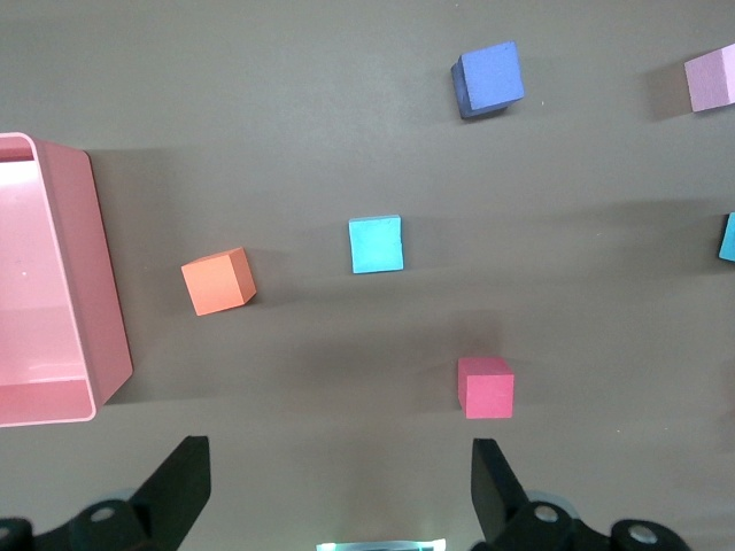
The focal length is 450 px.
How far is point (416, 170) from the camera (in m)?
0.551
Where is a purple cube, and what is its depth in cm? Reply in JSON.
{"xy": [713, 79], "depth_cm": 49.8}
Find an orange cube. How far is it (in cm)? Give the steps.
Pixel: (219, 281)
Edge pixels: (188, 291), (251, 273)
Apparent size = √((251 - 188)² + (291 - 273)²) = 66 px
Physical size ≈ 7.9 cm
Depth = focal length · physical size / apparent size = 450 · 7.9 / 66 = 53.9 cm
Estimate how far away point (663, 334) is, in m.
0.598
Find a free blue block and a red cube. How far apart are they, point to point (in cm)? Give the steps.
Free blue block: pixel (378, 243), depth ≈ 51.0 cm
Red cube: pixel (485, 387), depth ≈ 54.9 cm
Gap across the image ≈ 21.9 cm
Depth gap = 54.9 - 51.0 = 3.9 cm
Straight-line distance = √(gap across the image² + depth gap²) = √(21.9² + 3.9²) = 22.2 cm
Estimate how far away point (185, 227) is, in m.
0.564
